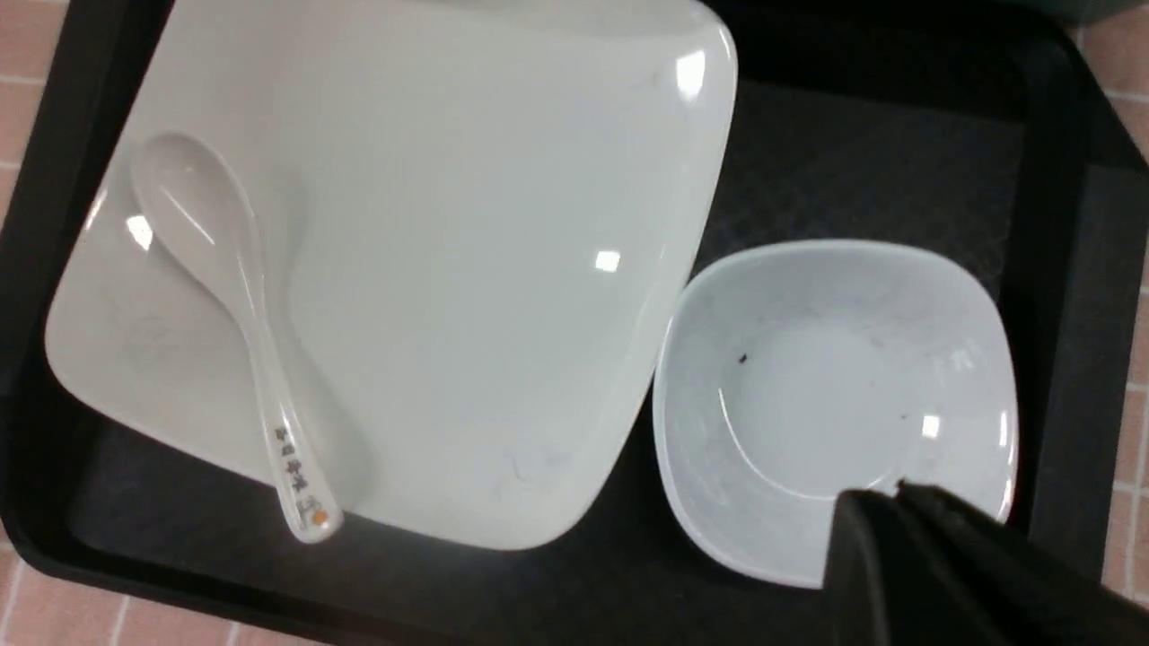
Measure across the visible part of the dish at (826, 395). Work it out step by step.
Real size ≈ 12.9 cm
Opposite edges: (654, 440), (1014, 378)
Size in pixels = √((1014 − 654)² + (440 − 378)²) = 365 px
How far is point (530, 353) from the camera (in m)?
0.333
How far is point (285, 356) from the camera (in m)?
0.340
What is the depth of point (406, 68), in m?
0.352
